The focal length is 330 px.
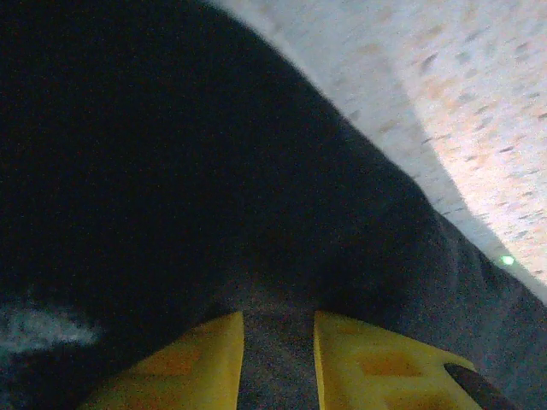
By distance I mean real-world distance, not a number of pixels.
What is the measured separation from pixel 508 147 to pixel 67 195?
119 millimetres

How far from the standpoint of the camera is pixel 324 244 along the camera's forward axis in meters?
0.092

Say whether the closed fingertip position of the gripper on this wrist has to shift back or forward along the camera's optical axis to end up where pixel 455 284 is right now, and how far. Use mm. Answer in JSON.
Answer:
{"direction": "forward", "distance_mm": 25}

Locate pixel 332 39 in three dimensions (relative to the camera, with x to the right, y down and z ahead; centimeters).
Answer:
(1.2, -3.4, 6.8)

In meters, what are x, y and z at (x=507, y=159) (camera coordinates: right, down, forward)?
(0.074, -0.014, 0.104)

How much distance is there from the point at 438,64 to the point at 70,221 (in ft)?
0.288

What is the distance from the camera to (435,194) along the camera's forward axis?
101mm

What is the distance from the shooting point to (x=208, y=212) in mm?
74

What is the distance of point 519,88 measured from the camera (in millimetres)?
91

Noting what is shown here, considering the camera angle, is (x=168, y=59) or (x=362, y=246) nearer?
(x=168, y=59)

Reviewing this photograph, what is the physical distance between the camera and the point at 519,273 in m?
0.144

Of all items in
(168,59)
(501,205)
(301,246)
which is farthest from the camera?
(501,205)

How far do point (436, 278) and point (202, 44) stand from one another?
10.0cm

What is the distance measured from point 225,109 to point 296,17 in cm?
2.2

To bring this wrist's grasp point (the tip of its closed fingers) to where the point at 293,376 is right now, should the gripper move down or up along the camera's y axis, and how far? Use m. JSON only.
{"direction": "down", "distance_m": 0.021}

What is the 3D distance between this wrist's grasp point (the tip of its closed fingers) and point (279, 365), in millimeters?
18

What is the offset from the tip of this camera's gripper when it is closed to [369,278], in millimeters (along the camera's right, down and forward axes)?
(28, -12, 7)

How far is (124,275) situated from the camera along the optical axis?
0.220 ft

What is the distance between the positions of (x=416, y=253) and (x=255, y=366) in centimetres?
6.0

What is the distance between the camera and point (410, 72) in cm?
7.8

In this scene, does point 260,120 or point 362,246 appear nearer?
point 260,120

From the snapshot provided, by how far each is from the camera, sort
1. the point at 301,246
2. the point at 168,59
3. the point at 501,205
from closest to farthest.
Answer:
the point at 168,59 → the point at 301,246 → the point at 501,205

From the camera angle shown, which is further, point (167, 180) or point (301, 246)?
point (301, 246)

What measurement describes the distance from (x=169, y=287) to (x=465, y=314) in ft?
0.387

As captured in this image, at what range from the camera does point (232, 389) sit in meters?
0.075

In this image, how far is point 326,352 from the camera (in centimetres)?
7.2

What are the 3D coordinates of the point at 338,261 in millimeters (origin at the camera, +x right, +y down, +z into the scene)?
(19, 16, 96)
